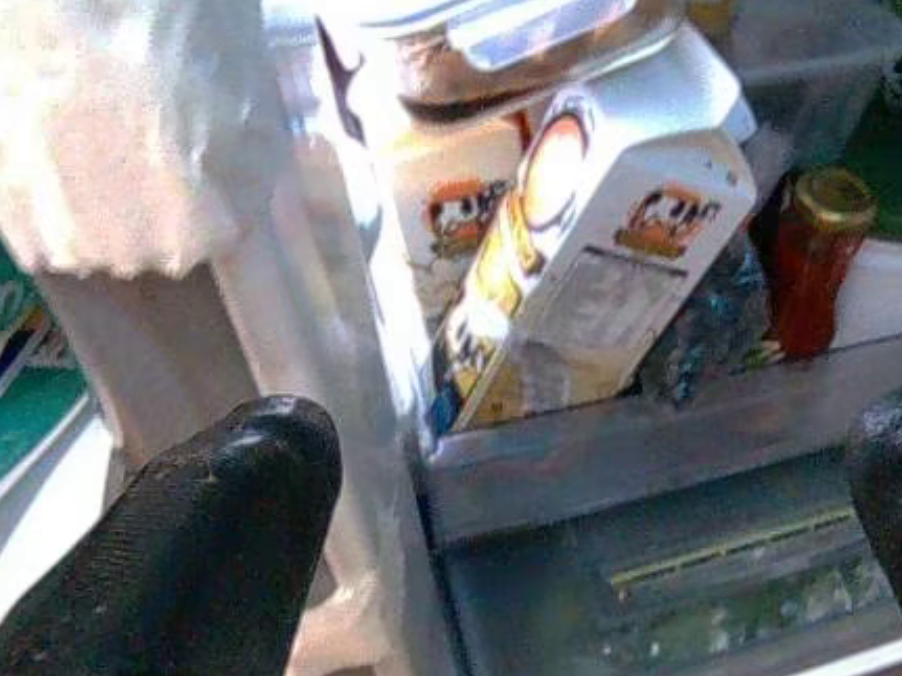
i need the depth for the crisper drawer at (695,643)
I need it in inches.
Roughly 18.4 in from the viewpoint.
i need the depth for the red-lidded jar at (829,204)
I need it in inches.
Roughly 14.9 in from the viewpoint.
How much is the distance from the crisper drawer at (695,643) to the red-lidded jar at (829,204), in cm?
~24.3 cm
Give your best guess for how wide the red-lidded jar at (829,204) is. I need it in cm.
That'd be about 3.5 cm.
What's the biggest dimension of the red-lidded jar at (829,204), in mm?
I make the red-lidded jar at (829,204) about 93 mm.
